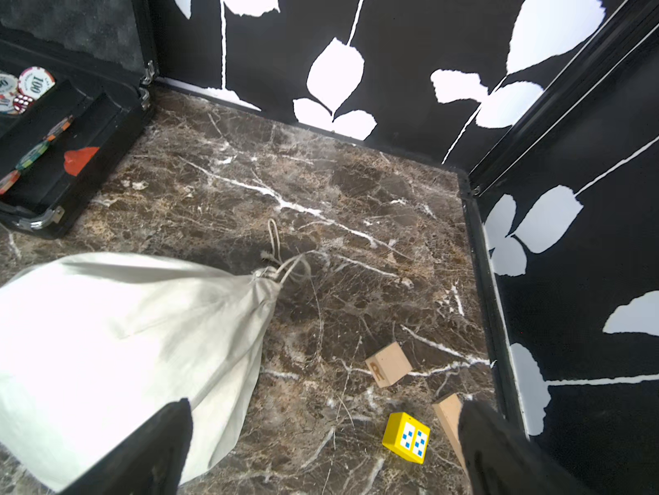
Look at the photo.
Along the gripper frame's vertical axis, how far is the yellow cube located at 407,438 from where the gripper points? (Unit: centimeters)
Shift 16cm down.
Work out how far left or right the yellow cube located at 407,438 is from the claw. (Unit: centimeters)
Close to 8cm to the right.
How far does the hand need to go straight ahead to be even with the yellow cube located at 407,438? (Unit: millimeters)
92mm along the approach axis.
